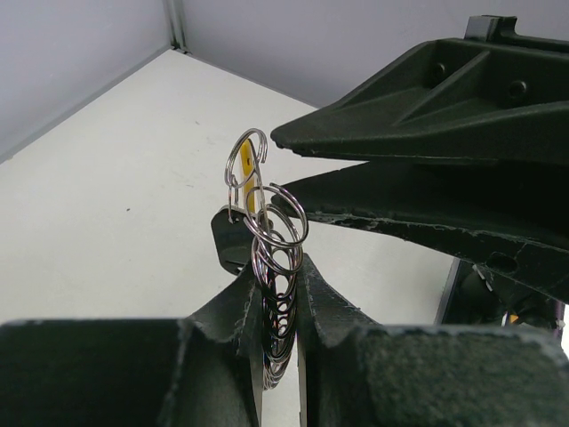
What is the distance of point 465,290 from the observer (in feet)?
1.505

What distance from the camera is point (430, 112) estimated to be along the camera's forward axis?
0.114m

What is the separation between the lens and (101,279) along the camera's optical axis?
0.465 m

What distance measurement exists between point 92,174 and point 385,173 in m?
0.560

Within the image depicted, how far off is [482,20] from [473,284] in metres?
0.390

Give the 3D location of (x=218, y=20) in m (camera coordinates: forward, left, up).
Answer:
(0.736, 0.142, 0.419)

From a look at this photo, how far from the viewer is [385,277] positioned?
0.496 m

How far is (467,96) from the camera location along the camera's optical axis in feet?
0.396

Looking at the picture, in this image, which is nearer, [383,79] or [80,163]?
[383,79]

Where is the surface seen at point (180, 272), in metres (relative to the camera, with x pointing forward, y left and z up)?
(0.478, 0.143, -0.076)

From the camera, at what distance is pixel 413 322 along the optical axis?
0.462 meters

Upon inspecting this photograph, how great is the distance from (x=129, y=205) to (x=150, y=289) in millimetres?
149

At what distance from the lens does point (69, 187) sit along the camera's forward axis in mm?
548

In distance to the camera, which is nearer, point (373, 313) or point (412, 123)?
point (412, 123)

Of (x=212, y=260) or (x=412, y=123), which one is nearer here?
(x=412, y=123)

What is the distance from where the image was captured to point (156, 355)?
0.106 feet

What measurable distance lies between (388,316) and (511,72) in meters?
0.399
